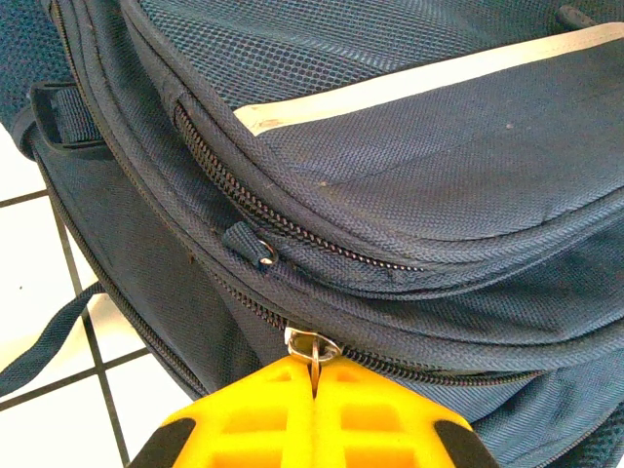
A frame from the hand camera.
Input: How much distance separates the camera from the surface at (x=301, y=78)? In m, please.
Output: The depth is 0.095 m.
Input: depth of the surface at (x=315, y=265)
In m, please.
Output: Looks like 0.077 m.
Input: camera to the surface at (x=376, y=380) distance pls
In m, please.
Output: The depth is 0.077 m.
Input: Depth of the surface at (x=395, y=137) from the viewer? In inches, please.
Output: 3.6 in.
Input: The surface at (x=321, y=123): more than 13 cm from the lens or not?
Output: No.
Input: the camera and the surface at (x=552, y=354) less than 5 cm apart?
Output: No.
